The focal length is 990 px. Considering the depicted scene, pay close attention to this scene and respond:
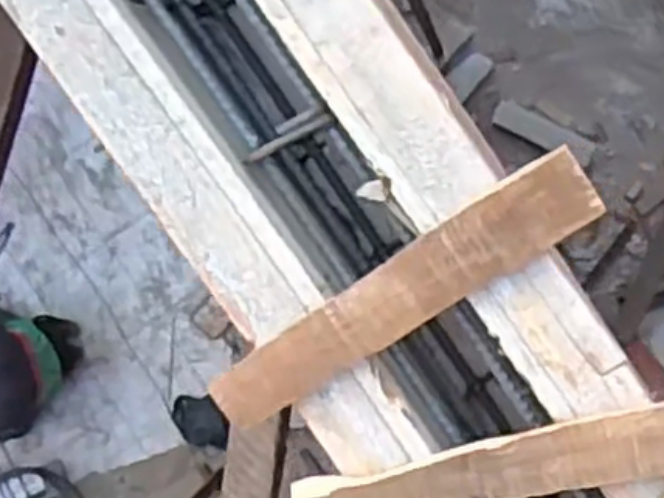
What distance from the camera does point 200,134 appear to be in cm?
79.5

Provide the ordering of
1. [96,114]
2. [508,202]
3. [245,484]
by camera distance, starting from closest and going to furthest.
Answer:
[508,202], [96,114], [245,484]

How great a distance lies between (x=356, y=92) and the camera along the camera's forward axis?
29.99 inches

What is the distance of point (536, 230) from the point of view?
73.1 cm

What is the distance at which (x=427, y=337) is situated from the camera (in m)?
1.019

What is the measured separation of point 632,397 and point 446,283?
0.559 feet

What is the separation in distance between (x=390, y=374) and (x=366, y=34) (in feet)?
0.867

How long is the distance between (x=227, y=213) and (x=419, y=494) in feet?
0.881

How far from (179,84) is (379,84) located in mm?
164

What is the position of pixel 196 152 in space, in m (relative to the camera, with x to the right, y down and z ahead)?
(-0.106, -0.075, 0.793)

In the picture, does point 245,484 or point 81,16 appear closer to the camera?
point 81,16

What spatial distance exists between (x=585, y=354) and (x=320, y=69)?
30.0 centimetres

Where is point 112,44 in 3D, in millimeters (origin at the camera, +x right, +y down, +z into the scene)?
(-170, -159, 794)

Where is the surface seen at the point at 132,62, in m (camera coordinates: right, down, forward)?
(-0.154, -0.145, 0.794)

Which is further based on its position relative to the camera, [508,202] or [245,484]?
[245,484]

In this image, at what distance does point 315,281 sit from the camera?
794 millimetres

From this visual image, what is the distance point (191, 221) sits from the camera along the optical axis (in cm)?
80.0

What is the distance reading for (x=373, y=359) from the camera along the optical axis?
779mm

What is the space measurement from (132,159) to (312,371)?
221 mm

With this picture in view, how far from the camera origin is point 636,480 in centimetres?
74.8

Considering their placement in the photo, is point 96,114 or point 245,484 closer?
point 96,114

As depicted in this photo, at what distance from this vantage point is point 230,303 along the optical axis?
79.9cm

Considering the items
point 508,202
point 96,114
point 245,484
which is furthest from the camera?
point 245,484
